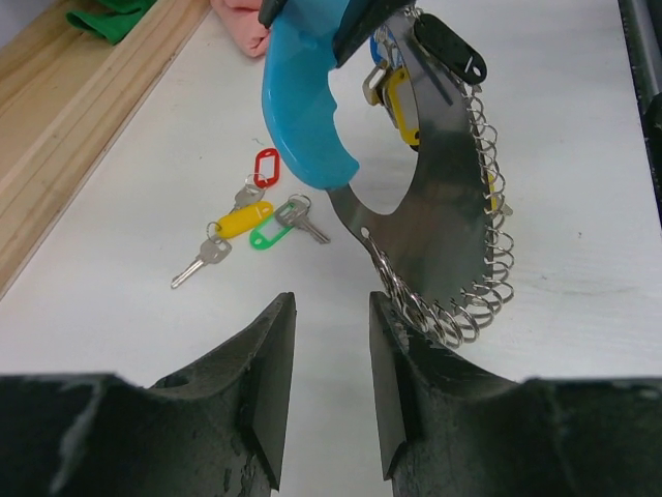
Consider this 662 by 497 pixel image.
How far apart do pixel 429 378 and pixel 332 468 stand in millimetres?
162

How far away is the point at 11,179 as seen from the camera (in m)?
0.338

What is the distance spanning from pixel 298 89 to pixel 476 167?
0.102m

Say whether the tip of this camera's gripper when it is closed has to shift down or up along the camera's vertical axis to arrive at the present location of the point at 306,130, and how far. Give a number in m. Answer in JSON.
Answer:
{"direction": "up", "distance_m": 0.055}

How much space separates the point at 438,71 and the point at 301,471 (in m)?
0.214

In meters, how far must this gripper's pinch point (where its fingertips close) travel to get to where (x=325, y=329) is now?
0.107

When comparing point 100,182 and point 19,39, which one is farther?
point 19,39

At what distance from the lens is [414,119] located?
204 millimetres

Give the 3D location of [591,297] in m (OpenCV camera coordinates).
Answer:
(0.144, 0.028, 0.226)

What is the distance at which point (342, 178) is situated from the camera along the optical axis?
125 mm

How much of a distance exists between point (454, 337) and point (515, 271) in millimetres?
125

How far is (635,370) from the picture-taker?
0.660ft

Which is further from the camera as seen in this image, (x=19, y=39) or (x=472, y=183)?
(x=19, y=39)

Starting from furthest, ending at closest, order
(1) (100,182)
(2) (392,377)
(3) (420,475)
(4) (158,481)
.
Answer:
(1) (100,182) > (2) (392,377) > (3) (420,475) > (4) (158,481)

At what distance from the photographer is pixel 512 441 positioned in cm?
3.7

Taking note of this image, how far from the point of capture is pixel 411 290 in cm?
13.6

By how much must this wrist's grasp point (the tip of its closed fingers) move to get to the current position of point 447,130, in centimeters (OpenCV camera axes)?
(5.4, -7.4, 4.1)

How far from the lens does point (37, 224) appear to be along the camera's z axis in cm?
35.8

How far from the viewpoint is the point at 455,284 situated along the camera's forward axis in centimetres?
15.2

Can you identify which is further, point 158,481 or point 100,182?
point 100,182

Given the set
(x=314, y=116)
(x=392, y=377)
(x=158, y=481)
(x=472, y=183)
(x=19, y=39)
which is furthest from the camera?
(x=19, y=39)

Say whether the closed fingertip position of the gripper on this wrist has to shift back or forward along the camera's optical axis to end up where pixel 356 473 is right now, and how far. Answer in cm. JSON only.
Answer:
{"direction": "forward", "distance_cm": 5.3}

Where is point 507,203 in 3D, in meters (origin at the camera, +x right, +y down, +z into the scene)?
(0.116, -0.030, 0.275)

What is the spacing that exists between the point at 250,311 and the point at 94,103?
299 millimetres

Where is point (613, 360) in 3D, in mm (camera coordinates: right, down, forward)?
(143, 58, 206)

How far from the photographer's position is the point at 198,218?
0.334 metres

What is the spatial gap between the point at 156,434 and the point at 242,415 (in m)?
0.024
